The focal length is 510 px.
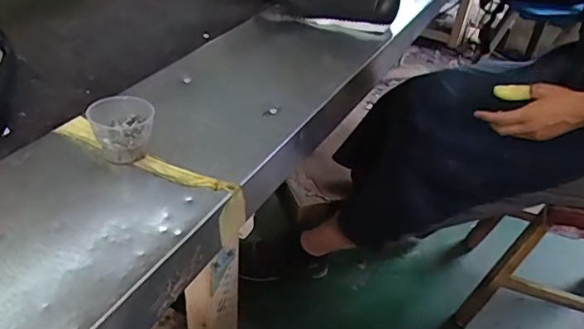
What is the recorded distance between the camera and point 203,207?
0.481 meters

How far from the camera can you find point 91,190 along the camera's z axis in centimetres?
49.7

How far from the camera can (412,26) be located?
931 millimetres

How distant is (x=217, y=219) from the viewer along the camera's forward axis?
482mm

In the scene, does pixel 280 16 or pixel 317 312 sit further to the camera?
pixel 317 312

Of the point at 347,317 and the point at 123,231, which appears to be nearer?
the point at 123,231

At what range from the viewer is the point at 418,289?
1301 mm

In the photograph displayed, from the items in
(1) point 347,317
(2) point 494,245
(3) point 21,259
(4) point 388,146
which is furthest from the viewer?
(2) point 494,245

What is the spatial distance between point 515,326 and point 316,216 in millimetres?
542

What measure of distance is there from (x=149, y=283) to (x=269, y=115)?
10.90 inches

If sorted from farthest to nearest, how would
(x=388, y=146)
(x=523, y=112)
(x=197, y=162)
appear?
(x=388, y=146) > (x=523, y=112) > (x=197, y=162)

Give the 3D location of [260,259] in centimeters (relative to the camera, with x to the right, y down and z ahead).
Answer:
(-8.0, 24.1, 129.5)

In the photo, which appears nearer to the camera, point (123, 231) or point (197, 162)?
point (123, 231)

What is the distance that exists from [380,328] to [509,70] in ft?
2.124

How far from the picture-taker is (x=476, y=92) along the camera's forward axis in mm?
990

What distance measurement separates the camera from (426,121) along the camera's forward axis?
96.0 cm

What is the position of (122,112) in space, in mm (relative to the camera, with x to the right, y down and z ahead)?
(-176, -55, 532)

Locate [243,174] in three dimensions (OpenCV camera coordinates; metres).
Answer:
(-0.053, 0.010, 0.564)

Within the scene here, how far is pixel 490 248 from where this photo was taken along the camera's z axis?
56.63 inches

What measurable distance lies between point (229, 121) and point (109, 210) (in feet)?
0.646

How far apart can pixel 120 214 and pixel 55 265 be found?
7.4cm

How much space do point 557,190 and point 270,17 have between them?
0.599 m

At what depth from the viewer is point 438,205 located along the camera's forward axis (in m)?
0.995
